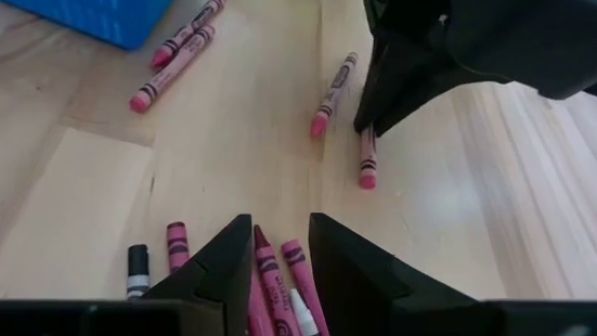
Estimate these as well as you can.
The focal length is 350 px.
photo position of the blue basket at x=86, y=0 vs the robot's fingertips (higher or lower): Higher
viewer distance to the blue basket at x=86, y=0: 0.18 m
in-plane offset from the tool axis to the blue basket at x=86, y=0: Left 0.10 m; up 0.07 m
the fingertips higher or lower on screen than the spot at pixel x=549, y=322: Higher
